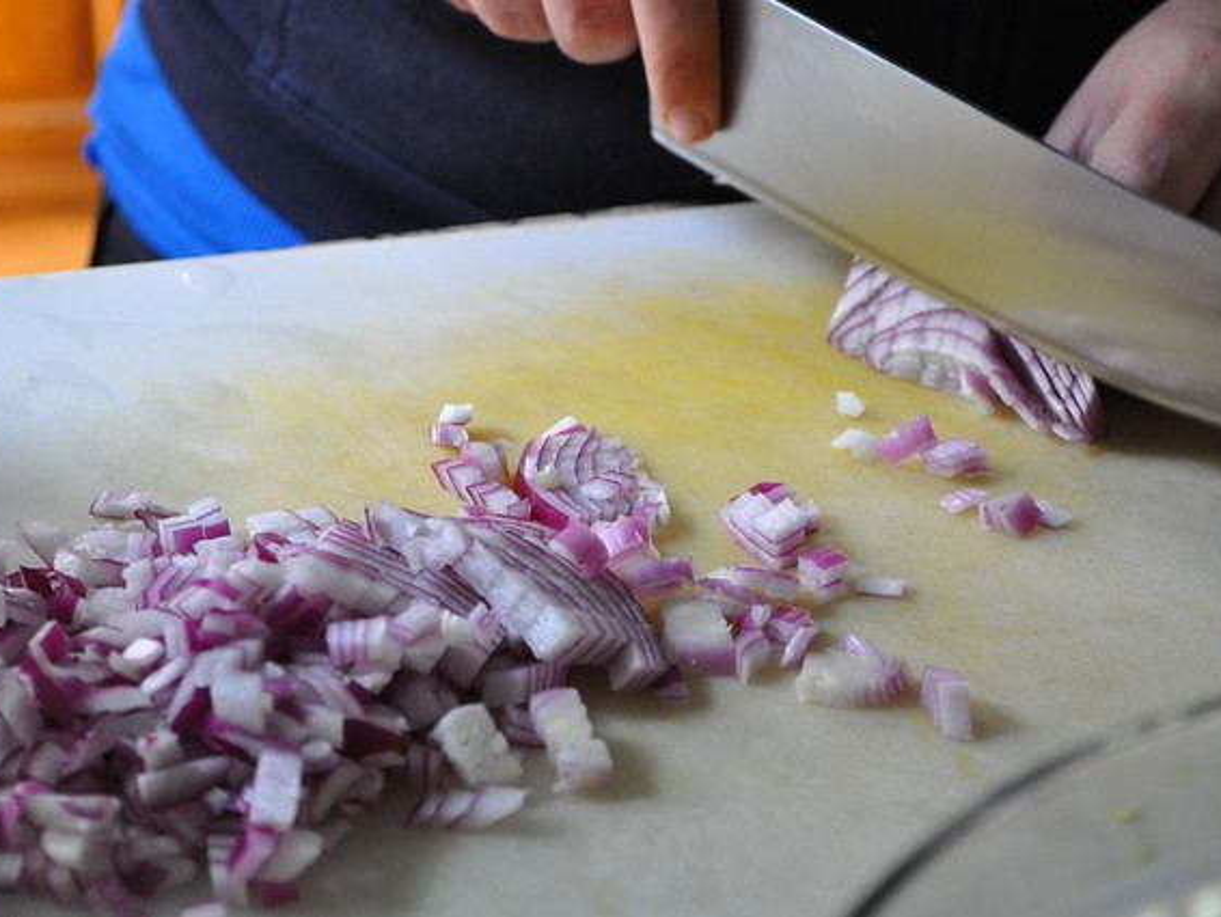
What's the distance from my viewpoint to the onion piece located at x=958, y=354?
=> Roughly 0.521 metres from the viewpoint.
